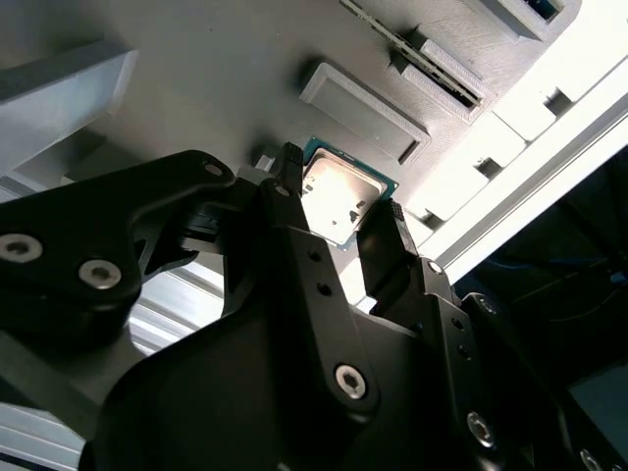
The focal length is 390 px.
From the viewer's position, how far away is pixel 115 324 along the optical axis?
6.7 centimetres

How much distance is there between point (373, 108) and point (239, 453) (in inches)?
5.62

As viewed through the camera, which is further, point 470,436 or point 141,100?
point 141,100

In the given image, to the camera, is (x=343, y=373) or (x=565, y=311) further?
(x=565, y=311)

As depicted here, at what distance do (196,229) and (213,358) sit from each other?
0.164 ft

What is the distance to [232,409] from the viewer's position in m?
0.06

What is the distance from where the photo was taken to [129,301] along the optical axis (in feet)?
0.22

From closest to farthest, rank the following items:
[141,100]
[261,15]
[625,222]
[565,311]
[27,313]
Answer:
[27,313]
[261,15]
[141,100]
[625,222]
[565,311]

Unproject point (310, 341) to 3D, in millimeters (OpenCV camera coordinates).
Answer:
(0, 19, 68)

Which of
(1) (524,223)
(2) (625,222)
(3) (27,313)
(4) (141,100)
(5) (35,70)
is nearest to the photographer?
(3) (27,313)

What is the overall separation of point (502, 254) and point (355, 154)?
1.13 meters

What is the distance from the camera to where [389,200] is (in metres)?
0.15

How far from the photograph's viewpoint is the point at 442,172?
198 millimetres

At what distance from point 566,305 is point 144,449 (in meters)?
1.58

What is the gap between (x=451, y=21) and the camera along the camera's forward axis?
0.15 m

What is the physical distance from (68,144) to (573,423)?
22.3 cm

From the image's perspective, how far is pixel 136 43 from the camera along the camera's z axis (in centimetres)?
16.3

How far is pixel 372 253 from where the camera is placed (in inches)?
5.92

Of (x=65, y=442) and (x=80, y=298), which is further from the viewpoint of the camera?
(x=65, y=442)

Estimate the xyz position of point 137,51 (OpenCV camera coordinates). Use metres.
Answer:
(-0.075, -0.078, 0.164)

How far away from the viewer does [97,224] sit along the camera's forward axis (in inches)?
2.99

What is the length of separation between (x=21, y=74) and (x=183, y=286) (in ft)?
0.52

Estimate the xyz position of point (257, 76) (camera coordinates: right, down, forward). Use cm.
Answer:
(-2.4, -6.8, 16.8)
